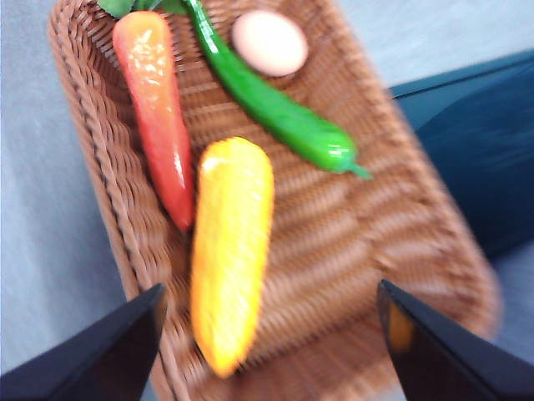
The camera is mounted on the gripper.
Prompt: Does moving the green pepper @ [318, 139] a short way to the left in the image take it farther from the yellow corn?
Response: no

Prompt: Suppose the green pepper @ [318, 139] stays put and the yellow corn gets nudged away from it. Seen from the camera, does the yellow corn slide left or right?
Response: left

